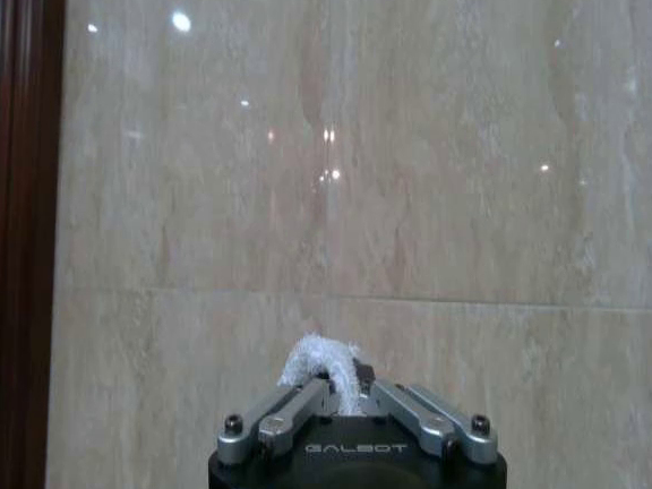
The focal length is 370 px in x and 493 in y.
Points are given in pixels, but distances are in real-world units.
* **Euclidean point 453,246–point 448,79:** 10.3 cm
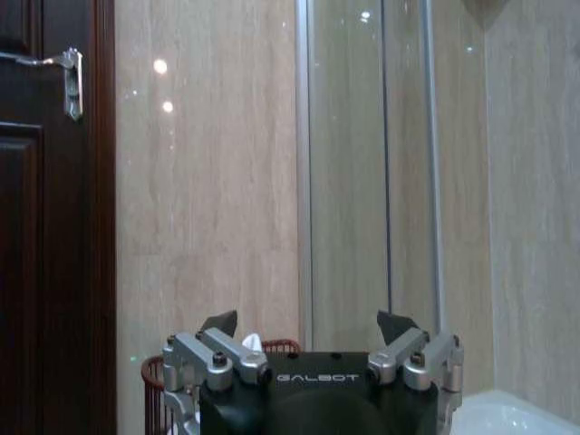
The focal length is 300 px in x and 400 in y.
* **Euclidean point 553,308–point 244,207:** 107.8 cm
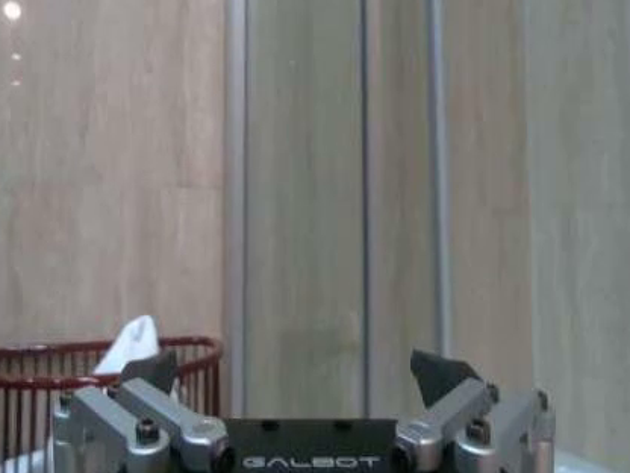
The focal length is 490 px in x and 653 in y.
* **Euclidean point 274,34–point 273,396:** 44.8 cm
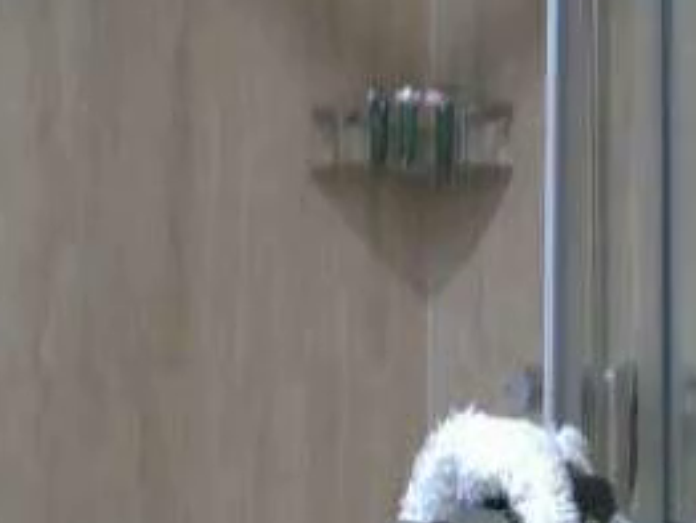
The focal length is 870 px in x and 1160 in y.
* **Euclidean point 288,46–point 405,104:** 19.4 cm
